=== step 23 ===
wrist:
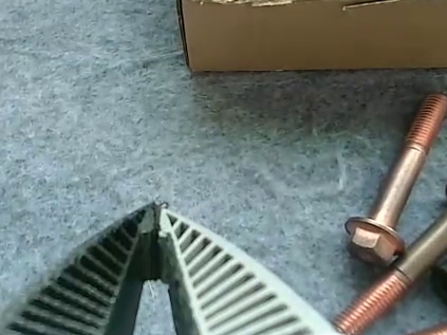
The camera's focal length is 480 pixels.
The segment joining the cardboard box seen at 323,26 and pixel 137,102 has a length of 8.1 cm.
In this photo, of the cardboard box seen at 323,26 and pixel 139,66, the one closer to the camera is the cardboard box seen at 323,26.
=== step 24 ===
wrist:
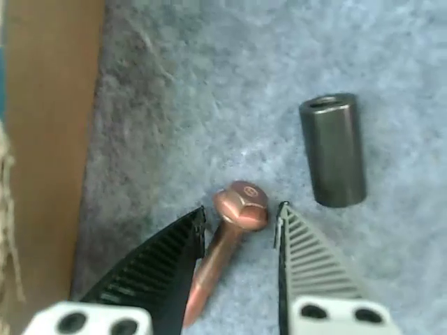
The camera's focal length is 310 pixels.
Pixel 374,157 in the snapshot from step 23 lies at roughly 18.8 cm from the camera.
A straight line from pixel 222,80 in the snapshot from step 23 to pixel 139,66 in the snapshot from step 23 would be 3.7 cm long.
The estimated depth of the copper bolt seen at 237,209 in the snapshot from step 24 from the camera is 10.8 cm.
